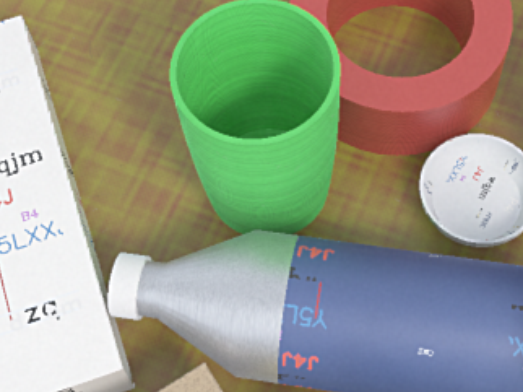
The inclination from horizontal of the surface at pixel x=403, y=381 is 63 deg.
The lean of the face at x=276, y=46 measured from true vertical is 1 deg.
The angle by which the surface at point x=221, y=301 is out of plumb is 56 deg.
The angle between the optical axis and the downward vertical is 25 deg.
